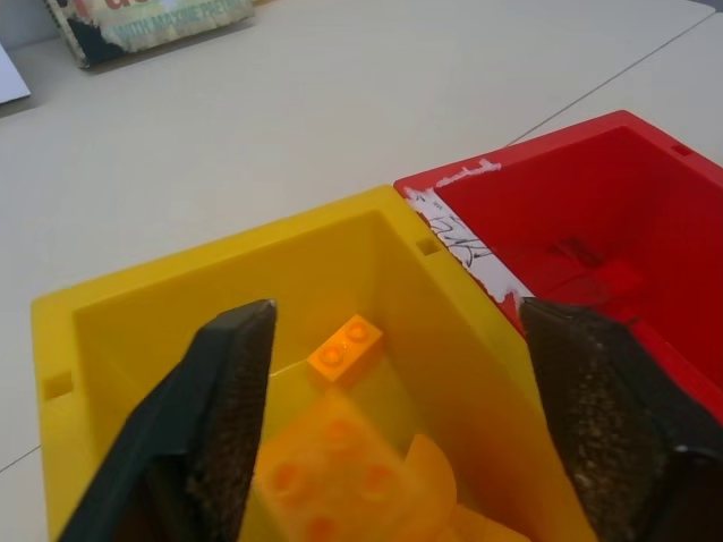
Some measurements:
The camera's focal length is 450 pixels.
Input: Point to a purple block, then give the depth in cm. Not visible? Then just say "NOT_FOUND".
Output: NOT_FOUND
